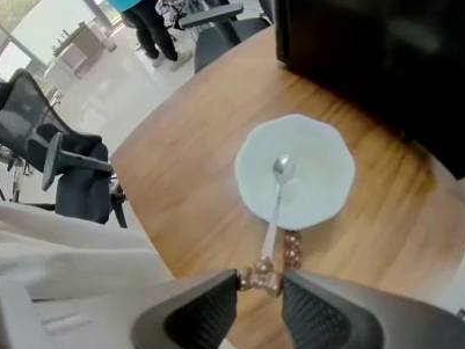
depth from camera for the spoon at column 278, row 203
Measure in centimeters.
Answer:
It's 14.4 centimeters away.
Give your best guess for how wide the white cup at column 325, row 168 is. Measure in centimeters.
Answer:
It measures about 10.2 centimeters.
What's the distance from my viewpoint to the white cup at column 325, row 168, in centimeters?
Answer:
I'd say 14.5 centimeters.
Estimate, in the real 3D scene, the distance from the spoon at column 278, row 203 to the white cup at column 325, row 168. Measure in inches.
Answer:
Around 2.0 inches, point to point.
